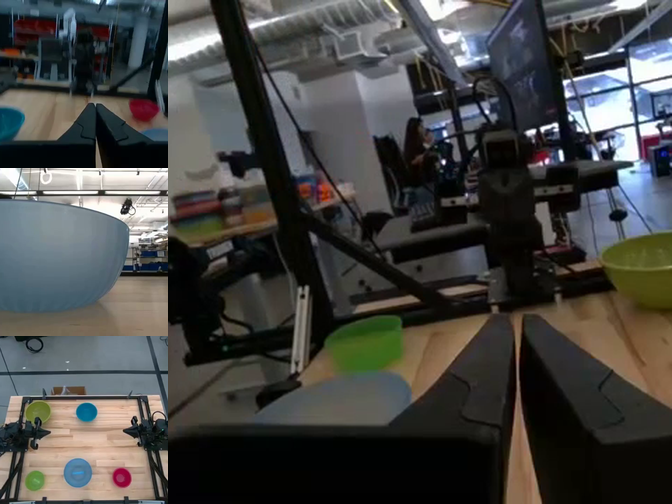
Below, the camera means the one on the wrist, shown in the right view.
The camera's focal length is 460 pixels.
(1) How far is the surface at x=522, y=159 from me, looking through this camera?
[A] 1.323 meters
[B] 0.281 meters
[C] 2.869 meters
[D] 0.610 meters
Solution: D
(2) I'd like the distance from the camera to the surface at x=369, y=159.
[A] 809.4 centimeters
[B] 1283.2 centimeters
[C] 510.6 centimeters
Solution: C
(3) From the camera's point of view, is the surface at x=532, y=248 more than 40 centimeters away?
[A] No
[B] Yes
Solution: B
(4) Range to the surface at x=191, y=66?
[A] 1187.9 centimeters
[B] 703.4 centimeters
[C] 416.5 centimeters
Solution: C
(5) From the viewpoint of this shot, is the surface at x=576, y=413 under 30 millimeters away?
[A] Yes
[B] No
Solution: B
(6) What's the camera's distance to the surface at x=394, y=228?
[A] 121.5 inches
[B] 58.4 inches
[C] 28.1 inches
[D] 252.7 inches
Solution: B
